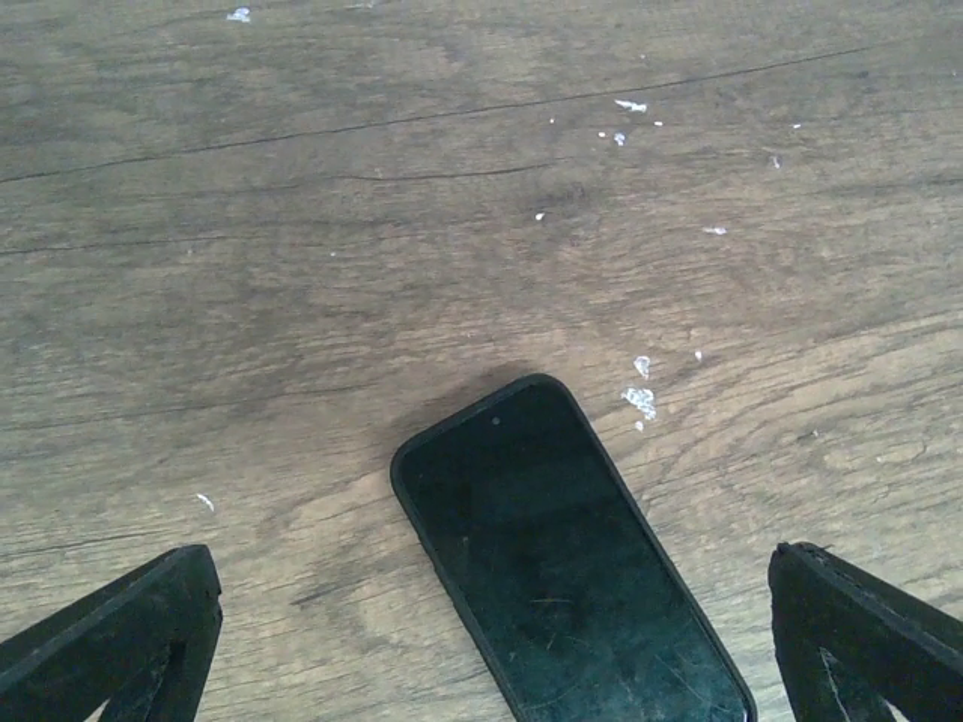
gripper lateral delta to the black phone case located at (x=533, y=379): 0.017 m to the right
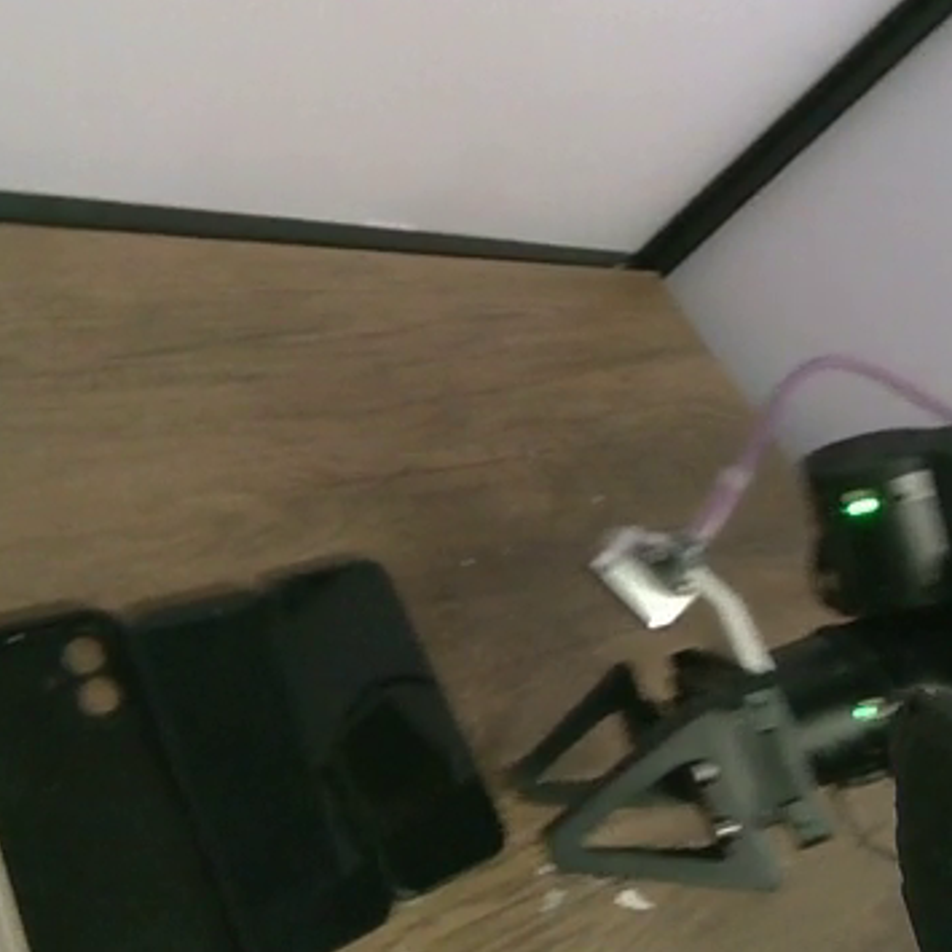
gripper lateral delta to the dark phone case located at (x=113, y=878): 0.097 m to the left
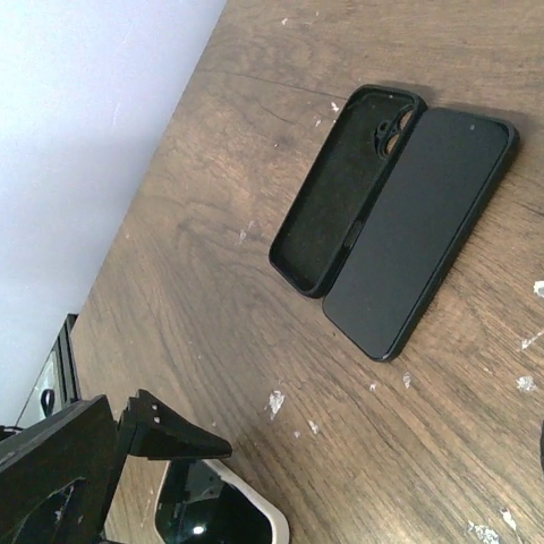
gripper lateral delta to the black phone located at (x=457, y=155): 0.068 m to the right
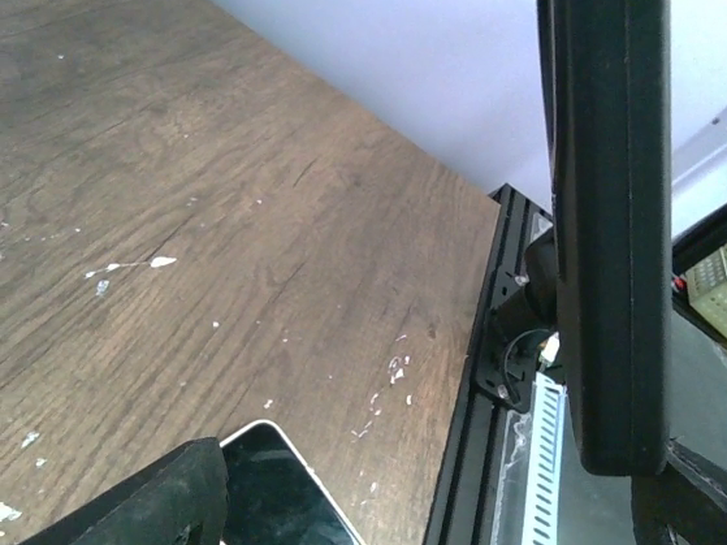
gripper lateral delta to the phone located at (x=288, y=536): 0.089 m to the left
